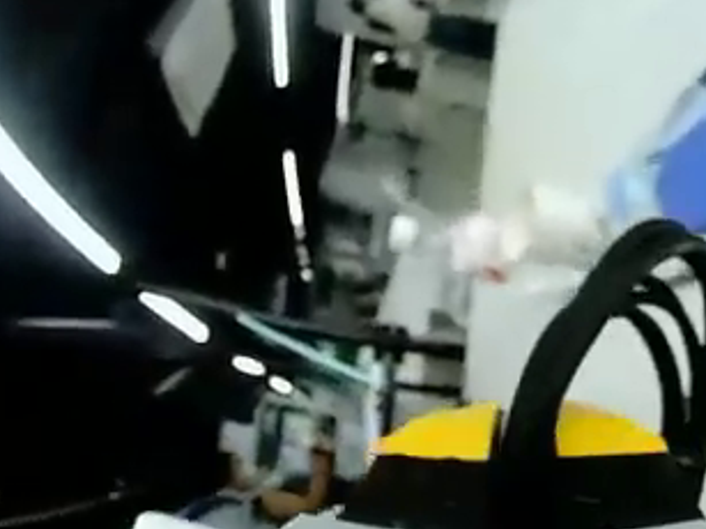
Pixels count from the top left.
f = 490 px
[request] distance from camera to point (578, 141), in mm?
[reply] 460 mm.
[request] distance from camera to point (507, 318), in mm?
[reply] 613 mm.
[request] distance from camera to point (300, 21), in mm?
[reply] 4711 mm.
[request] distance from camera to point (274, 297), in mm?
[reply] 5501 mm.
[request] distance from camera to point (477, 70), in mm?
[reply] 3889 mm.
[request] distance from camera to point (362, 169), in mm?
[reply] 5165 mm.
